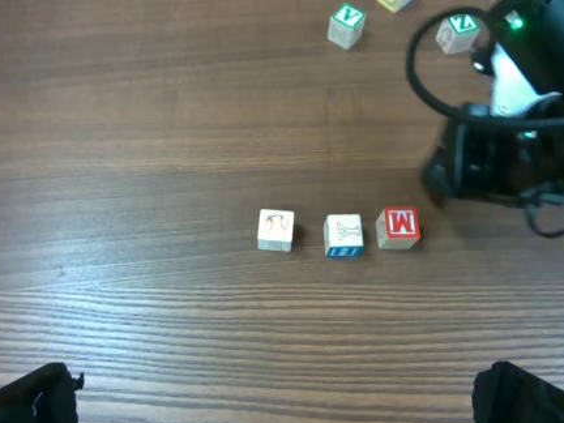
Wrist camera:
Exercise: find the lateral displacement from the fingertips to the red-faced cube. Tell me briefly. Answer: For the red-faced cube: 104mm to the right.
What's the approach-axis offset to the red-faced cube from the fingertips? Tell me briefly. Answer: Roughly 274mm ahead of the tips.
